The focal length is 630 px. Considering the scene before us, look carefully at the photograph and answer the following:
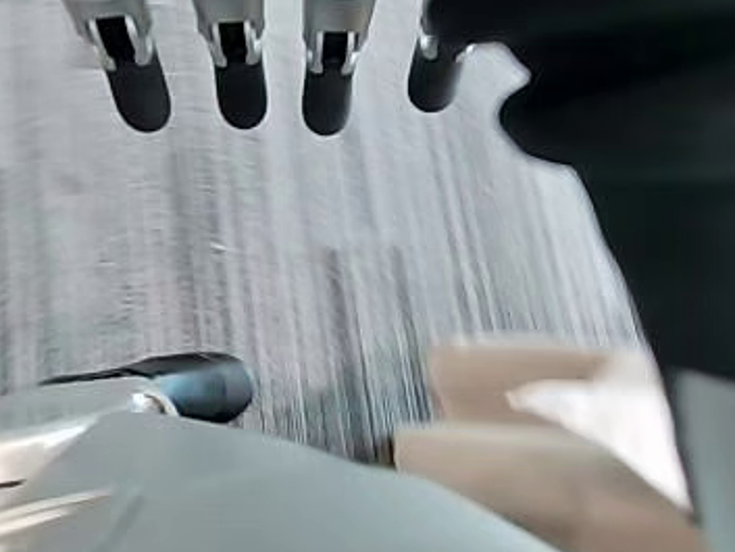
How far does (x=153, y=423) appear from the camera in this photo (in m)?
0.24

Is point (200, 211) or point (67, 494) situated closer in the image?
point (67, 494)

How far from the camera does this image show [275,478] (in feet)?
0.53

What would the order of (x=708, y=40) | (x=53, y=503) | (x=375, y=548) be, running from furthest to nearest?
(x=53, y=503), (x=375, y=548), (x=708, y=40)

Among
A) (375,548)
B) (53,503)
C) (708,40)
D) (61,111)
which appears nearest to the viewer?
(708,40)

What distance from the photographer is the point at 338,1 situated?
13.8 cm

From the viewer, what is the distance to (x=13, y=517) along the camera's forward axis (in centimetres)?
16.7

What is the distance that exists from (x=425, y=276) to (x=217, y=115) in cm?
26.6

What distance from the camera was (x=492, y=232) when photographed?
0.70 meters

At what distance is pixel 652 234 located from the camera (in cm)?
6.9

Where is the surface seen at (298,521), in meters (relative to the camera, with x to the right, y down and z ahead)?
(-0.015, 0.050, 0.135)

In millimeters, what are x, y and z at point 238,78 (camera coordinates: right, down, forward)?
(-35, -54, 166)

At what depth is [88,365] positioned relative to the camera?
0.52 metres

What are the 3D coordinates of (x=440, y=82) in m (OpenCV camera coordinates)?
(0.019, -0.052, 0.168)

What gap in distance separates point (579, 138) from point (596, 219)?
0.01 metres

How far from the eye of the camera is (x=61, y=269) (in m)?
0.52

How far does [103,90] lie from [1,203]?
139 mm

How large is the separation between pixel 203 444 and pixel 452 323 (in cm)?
48.7

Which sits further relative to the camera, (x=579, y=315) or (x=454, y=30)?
(x=579, y=315)

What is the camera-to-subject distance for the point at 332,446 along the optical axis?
1.959 ft

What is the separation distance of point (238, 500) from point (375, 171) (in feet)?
1.74

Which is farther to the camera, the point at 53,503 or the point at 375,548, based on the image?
the point at 53,503

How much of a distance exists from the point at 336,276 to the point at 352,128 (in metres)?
0.16
